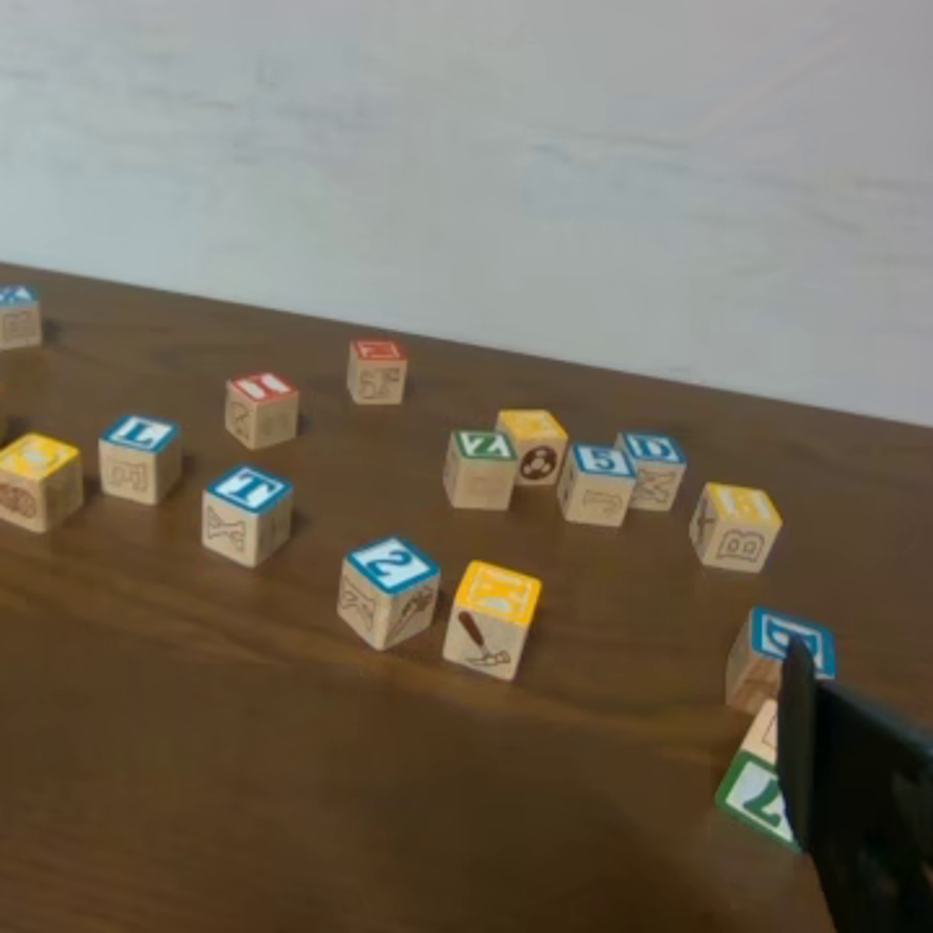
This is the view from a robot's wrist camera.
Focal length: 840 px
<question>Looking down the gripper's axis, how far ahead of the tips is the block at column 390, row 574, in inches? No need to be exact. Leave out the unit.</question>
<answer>9</answer>
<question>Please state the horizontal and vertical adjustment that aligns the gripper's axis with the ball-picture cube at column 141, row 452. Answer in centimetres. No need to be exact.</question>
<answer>10 left and 9 down</answer>
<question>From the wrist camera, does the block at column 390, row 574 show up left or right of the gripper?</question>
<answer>right</answer>
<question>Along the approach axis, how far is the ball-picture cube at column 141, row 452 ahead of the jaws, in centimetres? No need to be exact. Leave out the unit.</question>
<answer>29</answer>
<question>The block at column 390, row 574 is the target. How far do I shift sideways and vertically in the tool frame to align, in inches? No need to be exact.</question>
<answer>1 right and 4 down</answer>
